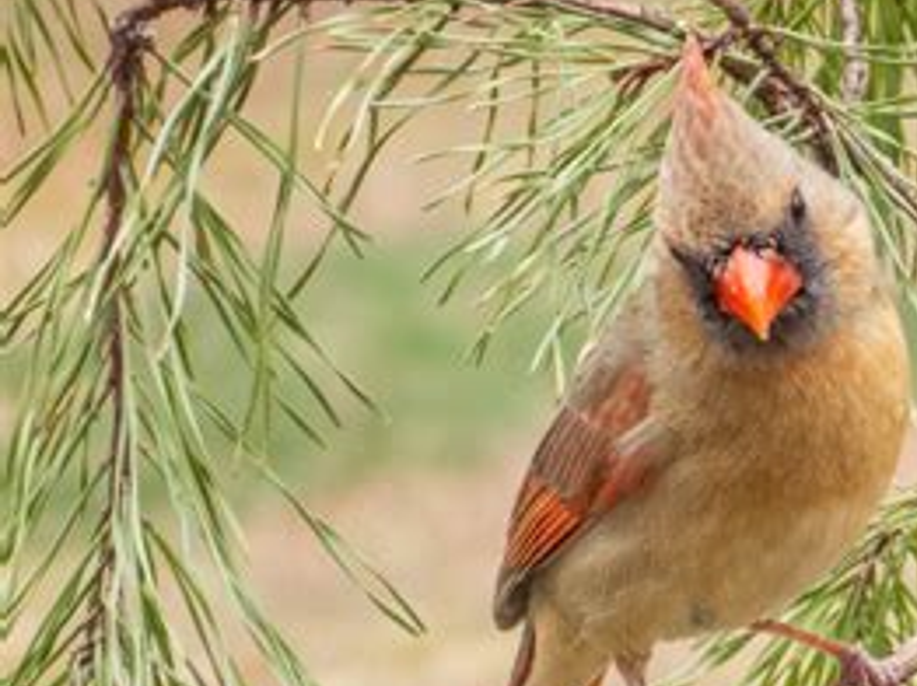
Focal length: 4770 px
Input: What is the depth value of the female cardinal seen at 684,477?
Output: It's 109.7 cm away.
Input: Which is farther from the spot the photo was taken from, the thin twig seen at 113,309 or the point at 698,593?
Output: The more distant is the point at 698,593.
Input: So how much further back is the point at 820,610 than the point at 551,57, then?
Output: About 16.1 cm further away.
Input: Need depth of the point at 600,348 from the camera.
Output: Depth: 110.8 cm.
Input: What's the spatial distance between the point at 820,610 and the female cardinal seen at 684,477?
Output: Around 4.6 cm, point to point.
